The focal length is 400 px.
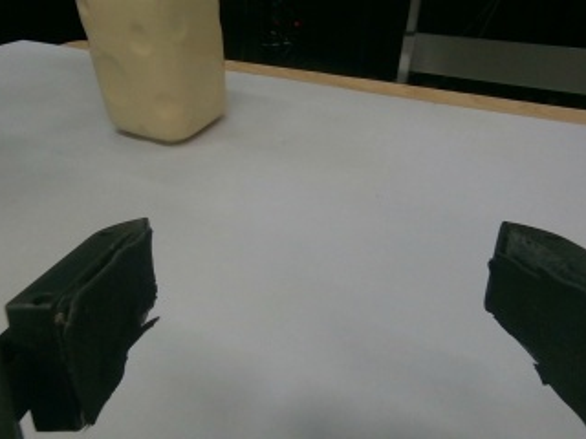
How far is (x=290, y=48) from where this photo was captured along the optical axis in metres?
1.874

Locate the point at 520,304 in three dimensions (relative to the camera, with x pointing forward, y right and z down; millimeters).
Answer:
(84, 47, 18)

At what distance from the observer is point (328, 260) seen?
0.711ft

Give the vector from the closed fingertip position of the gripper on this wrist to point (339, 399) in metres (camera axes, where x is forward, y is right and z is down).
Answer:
(0.043, 0.013, 0.064)

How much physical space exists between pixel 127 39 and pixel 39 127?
0.468 feet

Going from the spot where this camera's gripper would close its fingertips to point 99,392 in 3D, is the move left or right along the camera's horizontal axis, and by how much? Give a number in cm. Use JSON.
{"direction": "left", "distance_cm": 3.9}

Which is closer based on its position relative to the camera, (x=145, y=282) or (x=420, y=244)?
(x=145, y=282)

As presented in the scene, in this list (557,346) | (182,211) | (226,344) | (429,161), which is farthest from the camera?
(429,161)

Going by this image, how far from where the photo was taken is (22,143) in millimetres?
320

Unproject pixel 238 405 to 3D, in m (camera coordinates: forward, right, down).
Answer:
(0.153, -0.021, 0.072)

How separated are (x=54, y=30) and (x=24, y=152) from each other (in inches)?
38.10

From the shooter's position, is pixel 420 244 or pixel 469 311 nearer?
pixel 469 311

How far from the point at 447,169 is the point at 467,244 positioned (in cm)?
8.3

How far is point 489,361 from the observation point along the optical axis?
169 mm

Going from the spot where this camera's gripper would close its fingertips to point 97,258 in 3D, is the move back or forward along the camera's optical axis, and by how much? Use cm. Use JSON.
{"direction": "back", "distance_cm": 4.0}

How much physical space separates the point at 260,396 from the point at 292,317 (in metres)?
0.040

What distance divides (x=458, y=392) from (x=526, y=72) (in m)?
1.624

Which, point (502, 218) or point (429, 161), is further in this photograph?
point (429, 161)

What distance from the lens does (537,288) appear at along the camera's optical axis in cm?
7.9

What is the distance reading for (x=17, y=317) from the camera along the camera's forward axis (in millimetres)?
59

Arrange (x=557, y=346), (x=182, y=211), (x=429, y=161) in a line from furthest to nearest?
(x=429, y=161) > (x=182, y=211) > (x=557, y=346)

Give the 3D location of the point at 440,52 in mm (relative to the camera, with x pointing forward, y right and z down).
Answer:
(1549, 568, -647)

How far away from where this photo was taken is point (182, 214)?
246 millimetres

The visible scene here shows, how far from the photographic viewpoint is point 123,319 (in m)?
0.077

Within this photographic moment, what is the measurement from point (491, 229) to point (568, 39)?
174.9cm

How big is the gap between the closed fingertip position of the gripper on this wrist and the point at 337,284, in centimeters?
9.5

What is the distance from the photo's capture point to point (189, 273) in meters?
0.207
